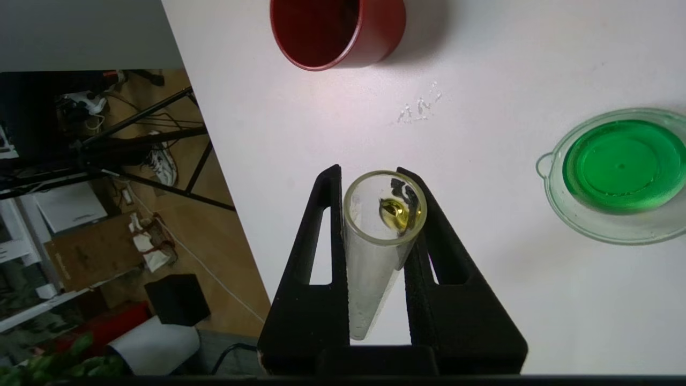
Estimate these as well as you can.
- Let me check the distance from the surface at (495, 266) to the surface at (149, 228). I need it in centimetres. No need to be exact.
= 235
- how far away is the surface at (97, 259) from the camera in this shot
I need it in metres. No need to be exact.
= 2.12
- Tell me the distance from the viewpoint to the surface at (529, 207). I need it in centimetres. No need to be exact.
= 29
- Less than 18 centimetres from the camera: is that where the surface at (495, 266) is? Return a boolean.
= False
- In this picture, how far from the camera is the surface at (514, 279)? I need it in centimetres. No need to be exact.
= 31
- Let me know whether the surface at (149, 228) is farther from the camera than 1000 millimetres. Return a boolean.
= True
